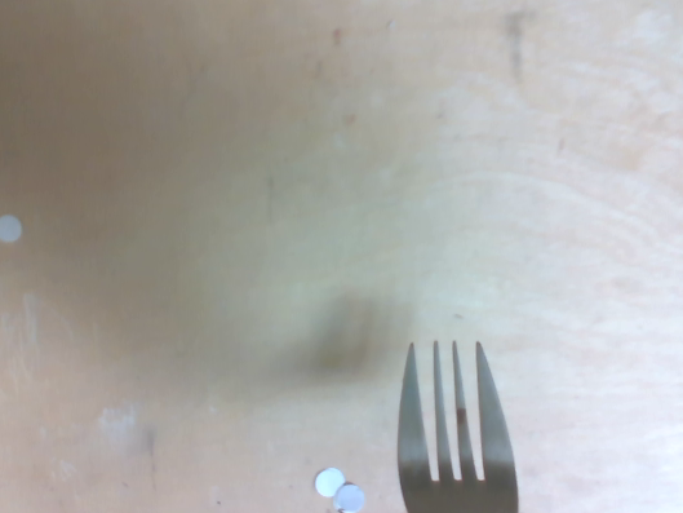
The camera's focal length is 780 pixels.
I'd like the distance from the camera to the spot at (125, 412). 9.0 inches
Please give distance of the spot at (17, 421) from the spot at (234, 432). 2.5 inches
How far away does the spot at (119, 10) sit from the point where this was shot? 8.9 inches
